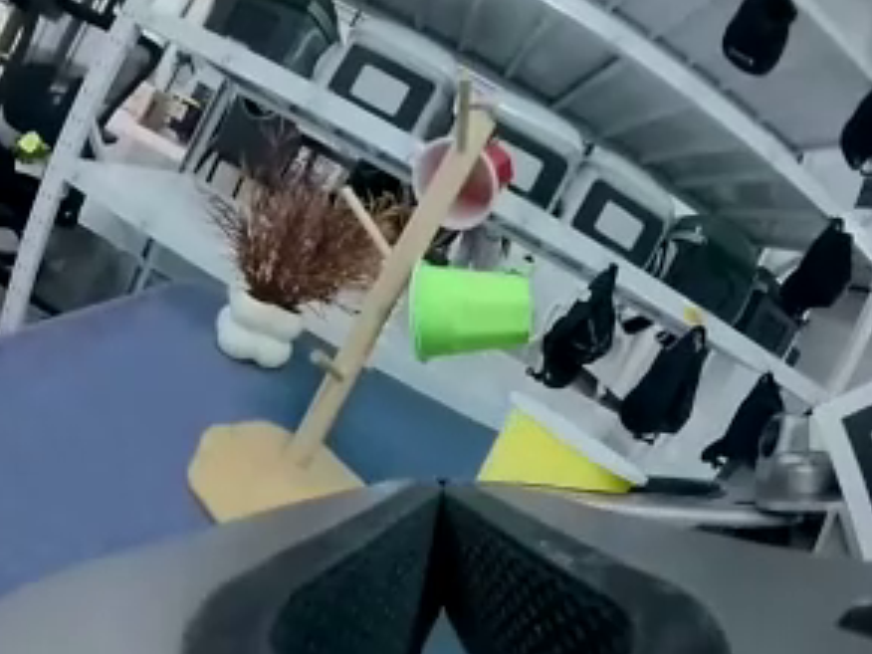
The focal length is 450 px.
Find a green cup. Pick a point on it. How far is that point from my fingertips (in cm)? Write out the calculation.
Where the fingertips would meet: pixel (464, 471), depth ≈ 11.0 cm
Green cup: pixel (464, 312), depth ≈ 29.1 cm
Forward = object depth − fingertip depth = 29.1 − 11.0 = 18.1 cm
Right of the fingertips ≈ 1.2 cm
Down from the fingertips ≈ -2.2 cm
Distance = √(forward² + right² + down²) = √(18.1² + 1.2² + (-2.2)²) = 18.3 cm
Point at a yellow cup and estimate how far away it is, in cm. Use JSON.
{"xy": [545, 449], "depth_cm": 17.1}
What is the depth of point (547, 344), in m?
0.849
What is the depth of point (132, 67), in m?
1.302
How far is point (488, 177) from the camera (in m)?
0.334
